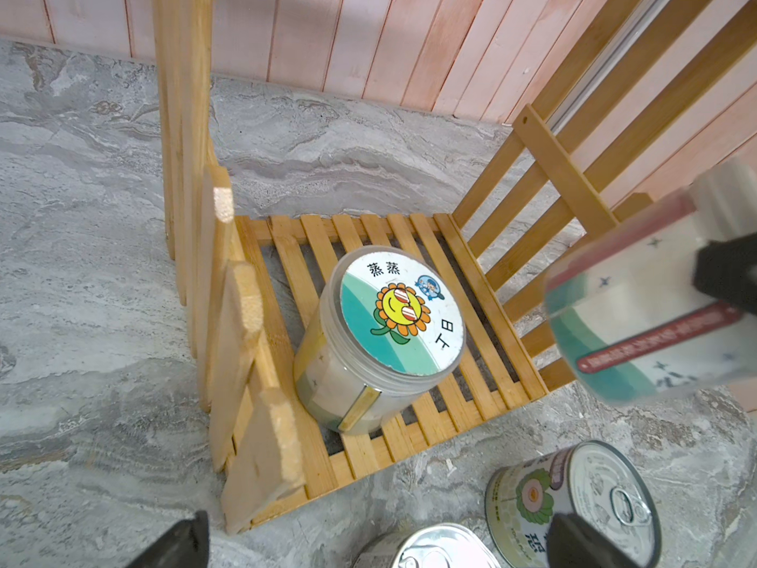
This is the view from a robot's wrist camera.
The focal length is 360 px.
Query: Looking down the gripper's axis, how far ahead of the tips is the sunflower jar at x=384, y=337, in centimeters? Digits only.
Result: 9.7
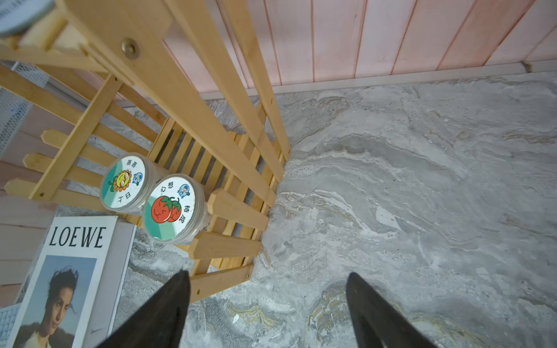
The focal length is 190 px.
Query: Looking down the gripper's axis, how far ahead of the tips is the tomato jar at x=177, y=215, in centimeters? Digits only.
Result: 12.6
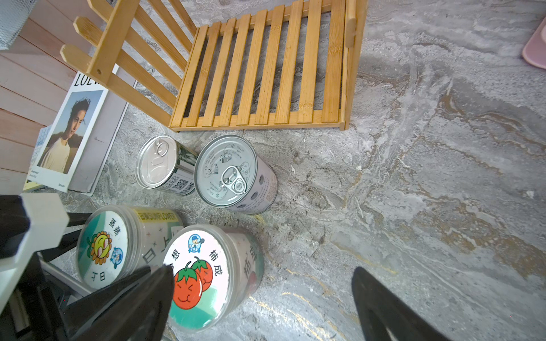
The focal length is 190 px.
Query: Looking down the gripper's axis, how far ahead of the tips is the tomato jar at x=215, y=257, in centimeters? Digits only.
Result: 5.7
